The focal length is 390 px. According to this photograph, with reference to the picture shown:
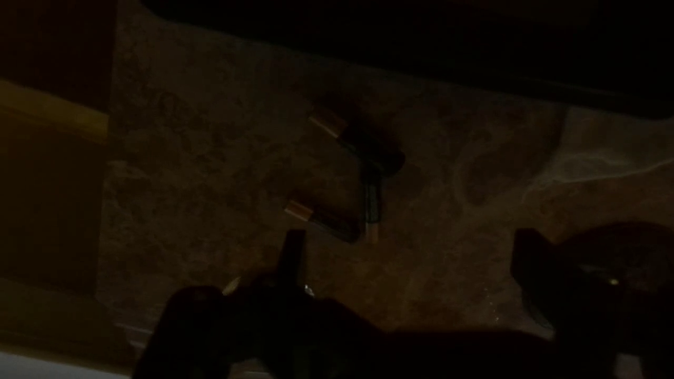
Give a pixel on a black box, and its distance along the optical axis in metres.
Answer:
[447, 57], 0.114 metres

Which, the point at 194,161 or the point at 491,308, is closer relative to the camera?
the point at 194,161

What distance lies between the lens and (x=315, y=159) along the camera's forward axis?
0.19m

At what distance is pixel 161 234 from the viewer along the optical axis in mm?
214

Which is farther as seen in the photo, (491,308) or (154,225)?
(491,308)

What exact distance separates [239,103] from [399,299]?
15.2cm

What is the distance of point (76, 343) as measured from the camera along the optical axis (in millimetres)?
383

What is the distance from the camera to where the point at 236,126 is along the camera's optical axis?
178 millimetres

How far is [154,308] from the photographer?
0.813 ft

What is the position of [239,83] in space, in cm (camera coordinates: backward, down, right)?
(-16.7, -4.7, -4.3)

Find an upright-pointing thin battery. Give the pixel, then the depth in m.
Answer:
(372, 202), 0.192 m

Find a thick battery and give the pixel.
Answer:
(366, 143)

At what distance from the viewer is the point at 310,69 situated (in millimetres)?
164

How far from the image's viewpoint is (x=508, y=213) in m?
0.21

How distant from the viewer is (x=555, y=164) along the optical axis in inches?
7.08

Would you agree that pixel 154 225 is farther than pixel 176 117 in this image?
Yes

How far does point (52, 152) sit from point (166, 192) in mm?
577

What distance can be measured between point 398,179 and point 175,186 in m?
0.11

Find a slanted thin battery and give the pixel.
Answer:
[326,221]

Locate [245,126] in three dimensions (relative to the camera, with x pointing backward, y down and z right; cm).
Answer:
(-17.8, -3.0, -4.3)

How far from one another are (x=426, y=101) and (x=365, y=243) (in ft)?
0.28
